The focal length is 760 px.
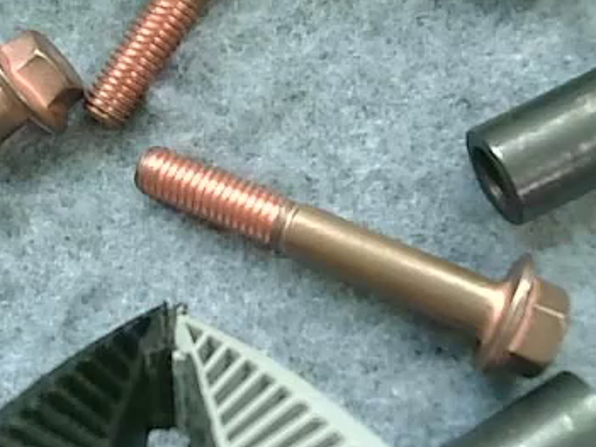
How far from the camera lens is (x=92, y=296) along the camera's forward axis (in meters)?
0.142

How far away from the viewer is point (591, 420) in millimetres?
122

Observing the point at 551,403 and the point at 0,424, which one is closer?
the point at 0,424

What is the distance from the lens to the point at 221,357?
0.370 ft

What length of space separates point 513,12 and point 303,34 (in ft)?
0.124

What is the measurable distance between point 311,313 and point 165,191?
3.4cm

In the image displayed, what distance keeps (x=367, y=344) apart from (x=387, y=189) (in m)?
0.028

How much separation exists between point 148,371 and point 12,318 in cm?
4.2

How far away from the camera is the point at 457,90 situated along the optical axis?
0.467 ft

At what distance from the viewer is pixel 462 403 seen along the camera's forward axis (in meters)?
0.138

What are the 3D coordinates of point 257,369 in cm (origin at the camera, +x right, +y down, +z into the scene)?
(-0.6, 2.1, 11.0)

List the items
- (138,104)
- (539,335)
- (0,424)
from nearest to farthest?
(0,424) < (539,335) < (138,104)

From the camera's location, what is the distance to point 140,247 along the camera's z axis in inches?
5.59

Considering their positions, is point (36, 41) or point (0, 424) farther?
point (36, 41)

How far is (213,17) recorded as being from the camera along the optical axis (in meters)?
0.145

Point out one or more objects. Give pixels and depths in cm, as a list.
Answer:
- bolt (354,259): 13.1 cm

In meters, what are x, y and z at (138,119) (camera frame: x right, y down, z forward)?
(-0.030, -0.020, 0.144)

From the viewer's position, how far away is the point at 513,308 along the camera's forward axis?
12.4 centimetres
